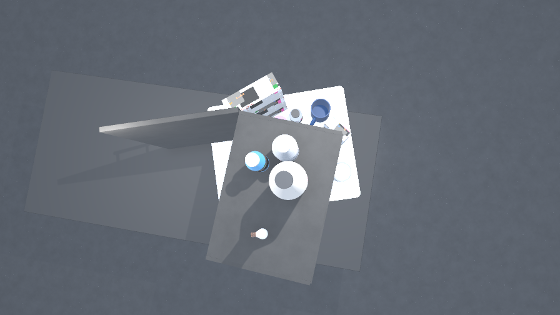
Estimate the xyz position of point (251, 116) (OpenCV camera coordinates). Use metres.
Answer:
(-0.072, -0.103, 0.924)

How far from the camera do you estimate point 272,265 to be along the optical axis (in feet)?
2.932

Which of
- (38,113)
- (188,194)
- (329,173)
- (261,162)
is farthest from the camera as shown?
(38,113)

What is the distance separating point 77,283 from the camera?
2.331 meters

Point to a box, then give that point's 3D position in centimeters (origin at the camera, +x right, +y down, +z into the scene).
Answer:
(259, 97), at (-6.3, -18.0, 110.5)

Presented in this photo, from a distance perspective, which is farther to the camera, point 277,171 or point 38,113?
point 38,113

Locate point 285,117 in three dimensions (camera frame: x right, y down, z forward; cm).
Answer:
(2.0, -14.9, 137.9)

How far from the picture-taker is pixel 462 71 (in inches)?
87.56

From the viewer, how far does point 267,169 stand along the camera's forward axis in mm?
912

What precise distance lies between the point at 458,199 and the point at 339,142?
158.9 centimetres

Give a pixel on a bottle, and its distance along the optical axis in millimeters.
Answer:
(287, 180), 605 millimeters

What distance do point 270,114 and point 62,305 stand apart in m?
1.994

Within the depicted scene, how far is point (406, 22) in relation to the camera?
89.50 inches

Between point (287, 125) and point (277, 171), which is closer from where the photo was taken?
point (277, 171)

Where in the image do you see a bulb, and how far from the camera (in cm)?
(260, 234), 87.7 cm

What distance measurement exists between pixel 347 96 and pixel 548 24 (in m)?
1.263

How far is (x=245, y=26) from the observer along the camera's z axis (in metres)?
2.358

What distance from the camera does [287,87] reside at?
2.307 meters

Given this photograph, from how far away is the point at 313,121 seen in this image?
1.306 m

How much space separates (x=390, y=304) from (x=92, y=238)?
1889 mm
